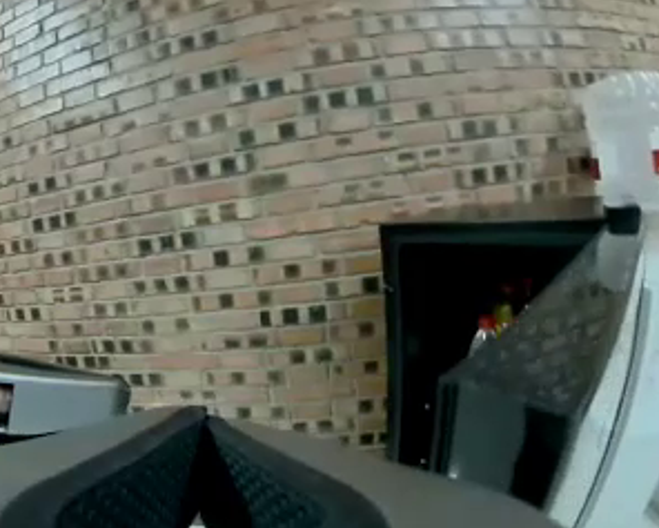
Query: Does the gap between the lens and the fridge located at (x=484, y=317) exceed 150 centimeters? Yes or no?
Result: No
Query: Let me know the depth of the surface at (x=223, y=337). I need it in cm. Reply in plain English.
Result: 91.4 centimeters or so.
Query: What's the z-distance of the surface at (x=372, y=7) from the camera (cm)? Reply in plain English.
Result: Roughly 79.4 centimeters.
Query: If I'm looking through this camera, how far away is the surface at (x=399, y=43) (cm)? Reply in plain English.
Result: Maybe 82.0 centimeters.
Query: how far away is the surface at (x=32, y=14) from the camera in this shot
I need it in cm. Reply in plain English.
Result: It's roughly 63.7 centimeters from the lens.
